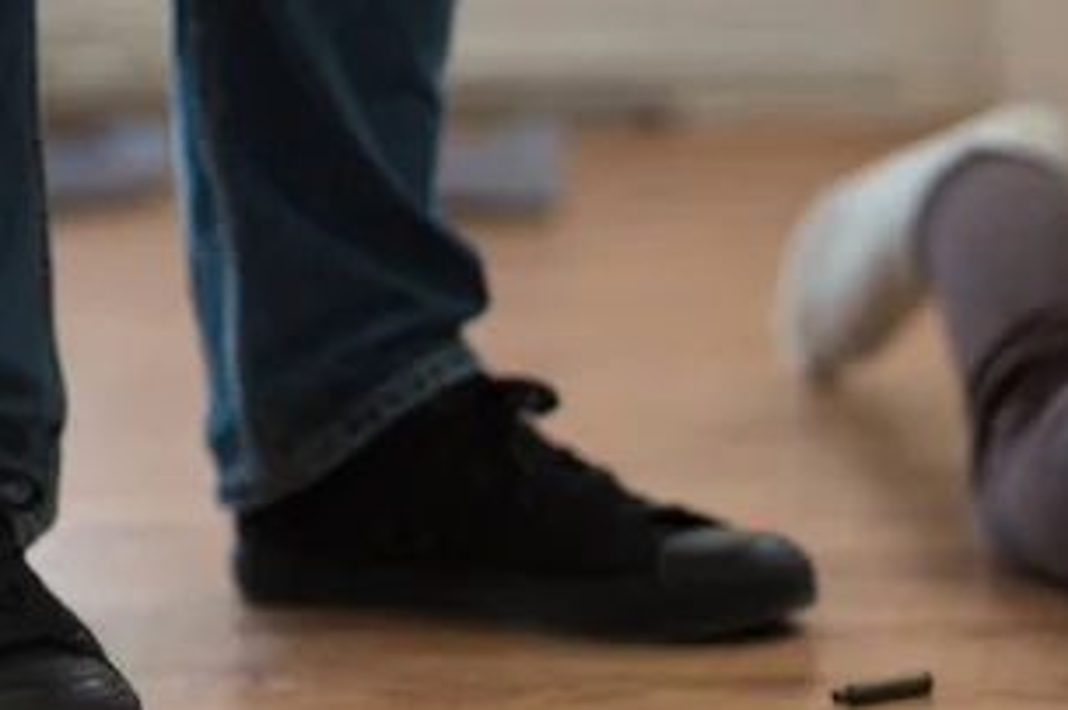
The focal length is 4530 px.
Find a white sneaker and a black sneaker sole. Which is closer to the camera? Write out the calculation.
White sneaker: pixel (877, 239), depth ~ 243.0 cm
Black sneaker sole: pixel (534, 599), depth ~ 213.6 cm
Compare the depths: 213.6 < 243.0
Answer: black sneaker sole
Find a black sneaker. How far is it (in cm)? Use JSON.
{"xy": [516, 533], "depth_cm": 213.7}
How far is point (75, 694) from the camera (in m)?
1.926
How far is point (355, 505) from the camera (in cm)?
215.0
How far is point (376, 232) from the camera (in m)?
2.105
